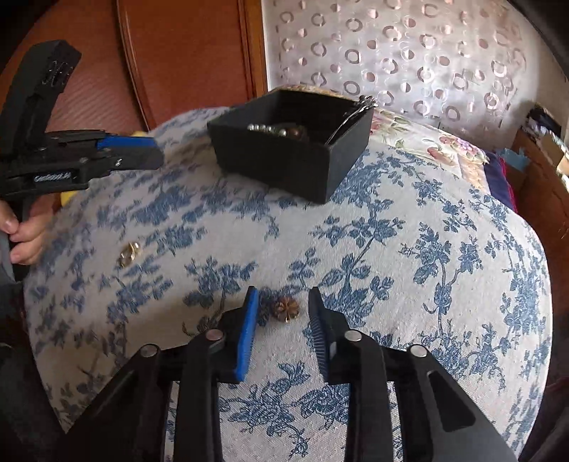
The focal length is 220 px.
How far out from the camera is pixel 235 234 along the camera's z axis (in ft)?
0.55

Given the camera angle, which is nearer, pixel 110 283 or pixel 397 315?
pixel 397 315

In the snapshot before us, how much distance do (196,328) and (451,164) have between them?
105.4cm

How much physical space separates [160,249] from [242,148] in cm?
11.3

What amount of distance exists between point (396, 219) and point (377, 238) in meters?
0.03

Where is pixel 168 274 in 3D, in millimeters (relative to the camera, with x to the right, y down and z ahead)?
(-88, 27, 150)

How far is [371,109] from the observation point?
18.4 cm

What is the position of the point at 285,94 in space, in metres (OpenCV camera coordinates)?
(0.002, -0.187, 0.237)

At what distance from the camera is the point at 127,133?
0.66 metres

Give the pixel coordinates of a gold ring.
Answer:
[129,253]

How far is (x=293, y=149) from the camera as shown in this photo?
0.498 ft

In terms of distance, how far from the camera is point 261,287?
141mm

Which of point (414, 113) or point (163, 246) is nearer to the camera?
point (163, 246)

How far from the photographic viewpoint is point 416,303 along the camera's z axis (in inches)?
4.90

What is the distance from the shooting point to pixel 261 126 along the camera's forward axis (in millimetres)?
232

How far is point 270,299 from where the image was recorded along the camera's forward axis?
0.14m

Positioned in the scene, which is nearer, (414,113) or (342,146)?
(342,146)

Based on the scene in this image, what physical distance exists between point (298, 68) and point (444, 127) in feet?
4.79
